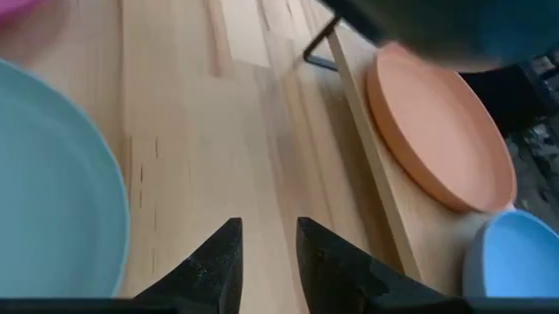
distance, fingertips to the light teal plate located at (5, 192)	14.1 cm
